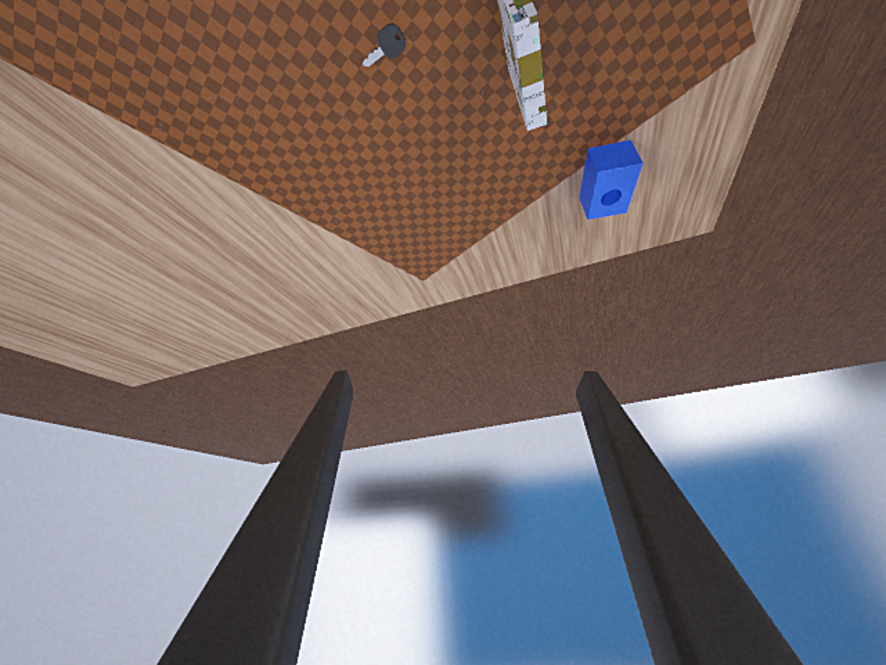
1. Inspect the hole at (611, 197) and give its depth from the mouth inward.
1 cm
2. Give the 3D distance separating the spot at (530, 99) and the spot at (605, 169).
15 cm
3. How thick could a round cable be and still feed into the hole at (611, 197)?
2 cm
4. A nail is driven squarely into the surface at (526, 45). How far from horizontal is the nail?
90 deg
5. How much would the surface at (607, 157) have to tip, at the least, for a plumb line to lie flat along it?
0 deg
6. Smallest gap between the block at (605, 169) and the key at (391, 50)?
20 cm
